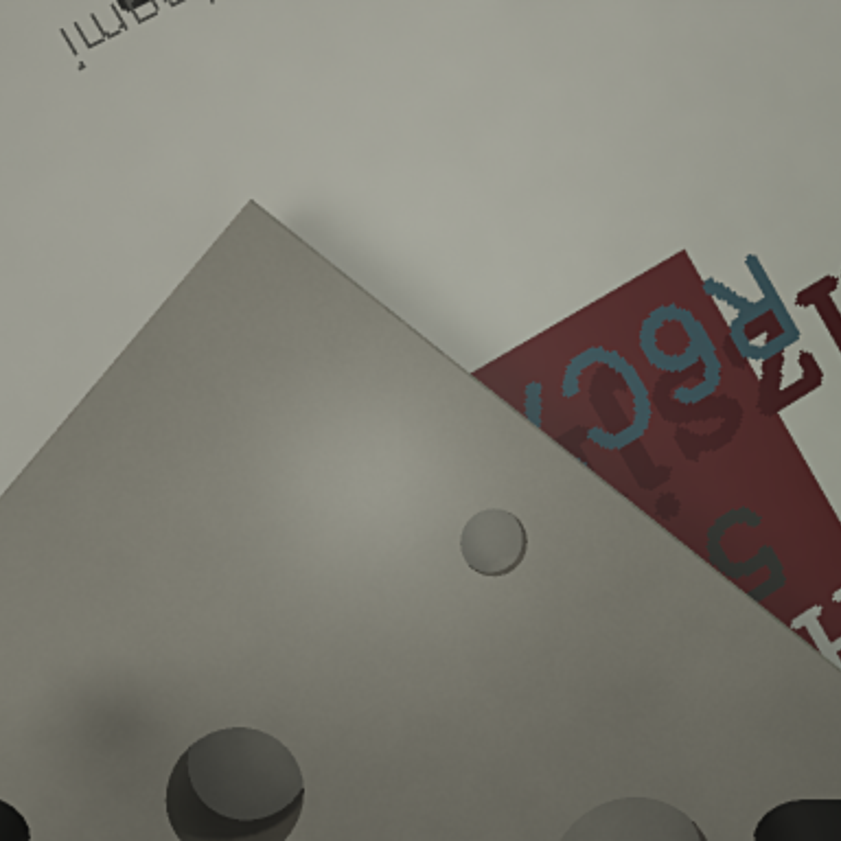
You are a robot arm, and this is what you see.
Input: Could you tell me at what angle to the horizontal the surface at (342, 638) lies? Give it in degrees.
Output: 0
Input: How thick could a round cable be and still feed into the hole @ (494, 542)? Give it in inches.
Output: 0.4
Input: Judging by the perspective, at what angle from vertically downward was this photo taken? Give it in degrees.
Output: 4
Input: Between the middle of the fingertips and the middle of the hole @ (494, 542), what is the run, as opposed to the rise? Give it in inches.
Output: 1.2
